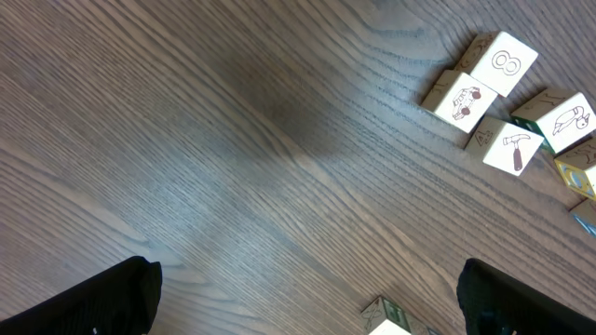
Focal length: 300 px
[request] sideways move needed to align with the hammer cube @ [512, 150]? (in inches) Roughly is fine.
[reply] From here, 6 in right.
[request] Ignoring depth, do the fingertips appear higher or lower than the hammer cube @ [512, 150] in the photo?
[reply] The fingertips are lower in the photo.
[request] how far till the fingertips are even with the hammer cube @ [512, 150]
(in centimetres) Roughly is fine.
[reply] About 12 cm along the axis.
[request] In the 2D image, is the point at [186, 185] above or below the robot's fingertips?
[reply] The point at [186, 185] appears above the robot's fingertips in the 2D image.
